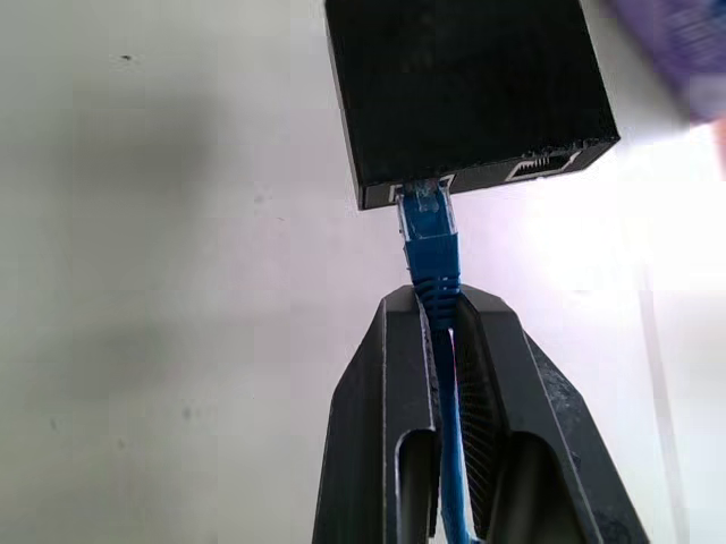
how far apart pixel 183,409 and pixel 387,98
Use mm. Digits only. 89
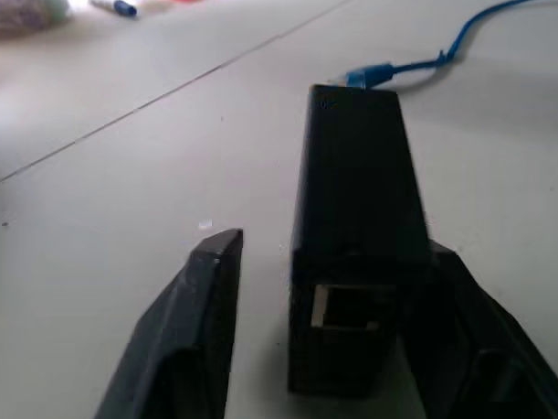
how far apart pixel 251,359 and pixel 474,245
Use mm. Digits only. 79
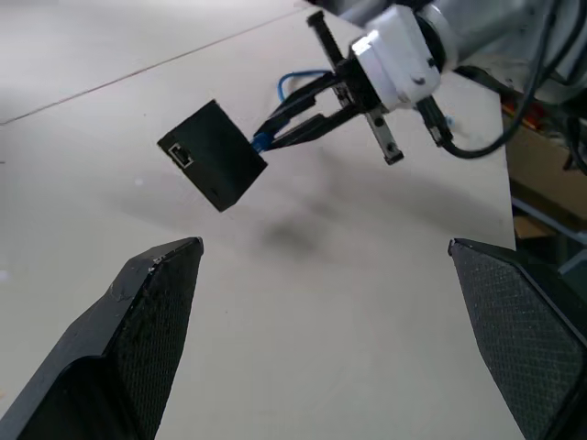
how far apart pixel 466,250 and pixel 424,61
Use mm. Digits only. 147
